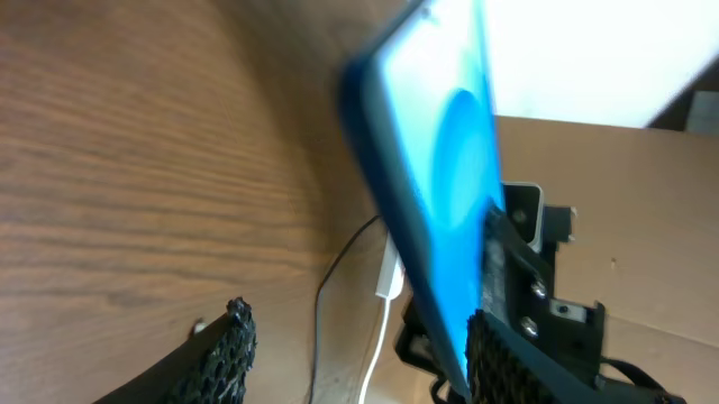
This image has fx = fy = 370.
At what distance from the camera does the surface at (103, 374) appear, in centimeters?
approx. 21.9 centimeters
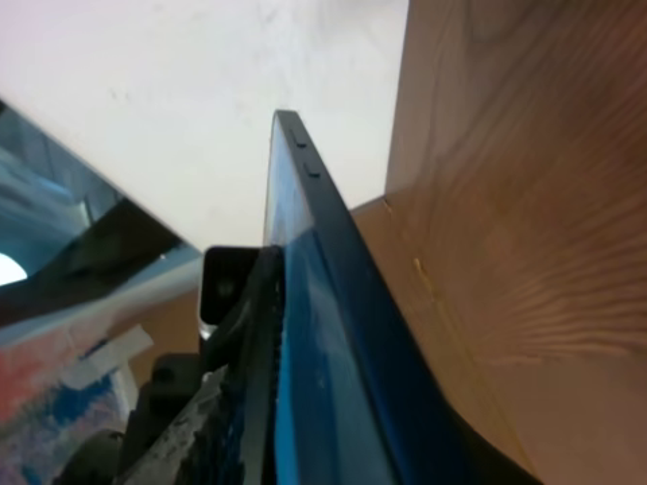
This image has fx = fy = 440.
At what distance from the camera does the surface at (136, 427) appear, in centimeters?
approx. 15.3 centimeters
